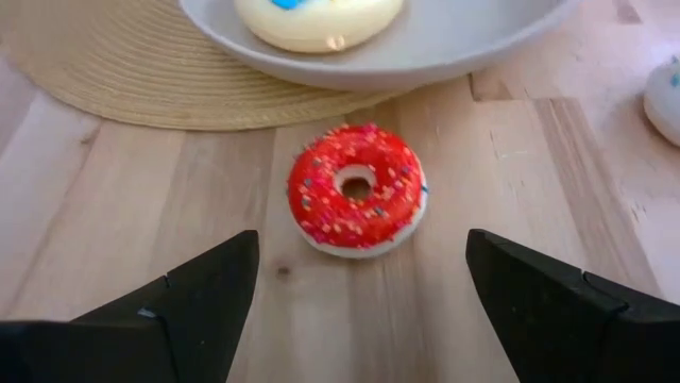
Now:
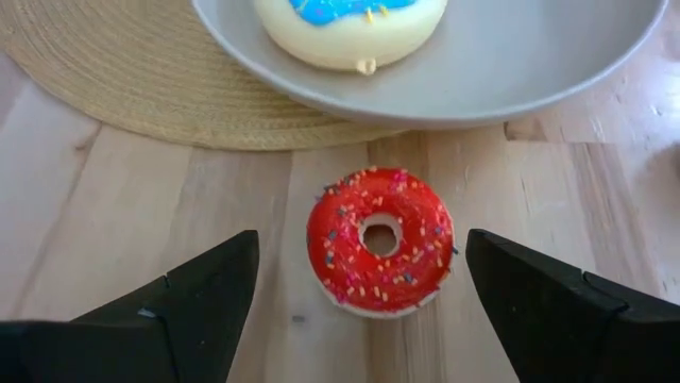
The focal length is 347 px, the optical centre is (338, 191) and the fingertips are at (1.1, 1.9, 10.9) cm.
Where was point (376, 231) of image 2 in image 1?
[355, 187]
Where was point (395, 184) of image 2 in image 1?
[366, 136]
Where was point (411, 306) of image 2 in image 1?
[386, 241]
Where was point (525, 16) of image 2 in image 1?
out of view
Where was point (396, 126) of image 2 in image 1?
[368, 89]
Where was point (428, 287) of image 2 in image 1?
[401, 221]
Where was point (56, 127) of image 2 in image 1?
[62, 126]
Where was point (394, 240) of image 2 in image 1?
[369, 188]
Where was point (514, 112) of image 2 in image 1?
[476, 55]
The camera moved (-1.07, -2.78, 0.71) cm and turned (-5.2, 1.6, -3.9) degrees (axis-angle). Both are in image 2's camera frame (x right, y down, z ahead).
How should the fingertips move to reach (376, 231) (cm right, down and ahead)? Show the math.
Same point in image 1: (355, 187)
Lens distortion: small
Corrected for the turn = (355, 187) rotated by (5.2, -1.6, 3.9) degrees = (347, 156)
Disparity in y = 156 - 231 = -75 px
Pixels from centre = 156 - 191 = -35 px
Depth = (focal length * move down - pixels from centre * move ahead) / disparity = (347 * (-2.78) - (-35) * 0.71) / (-75) = (-964.66 - (-24.85)) / (-75) = -939.81 / (-75) = 12.5 cm
Right of the camera = (x - centre x) * depth / focal length = (376 - 338) * 12.5 / 347 = 1.4 cm
Down from the camera = (y - centre y) * depth / focal length = (231 - 191) * 12.5 / 347 = 1.4 cm
Offset = (right, down, depth) - fingertips = (1.4, 1.4, 12.5) - (1.1, 1.9, 10.9) = (0.3, -0.5, 1.6) cm
Between the fingers? no
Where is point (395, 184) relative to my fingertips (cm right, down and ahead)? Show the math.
Same point in image 1: (366, 136)
Lens distortion: small
Corrected for the turn = (366, 136) rotated by (5.2, -1.6, 3.9) degrees = (362, 105)
Disparity in y = 105 - 184 = -79 px
Pixels from centre = 105 - 191 = -86 px
Depth = (focal length * move down - pixels from centre * move ahead) / disparity = (347 * (-2.78) - (-86) * 0.71) / (-79) = (-964.66 - (-61.06)) / (-79) = -903.6 / (-79) = 11.4 cm
Right of the camera = (x - centre x) * depth / focal length = (395 - 338) * 11.4 / 347 = 1.9 cm
Down from the camera = (y - centre y) * depth / focal length = (184 - 191) * 11.4 / 347 = -0.2 cm
Offset = (right, down, depth) - fingertips = (1.9, -0.2, 11.4) - (1.1, 1.9, 10.9) = (0.8, -2.1, 0.5) cm
Between the fingers? maybe
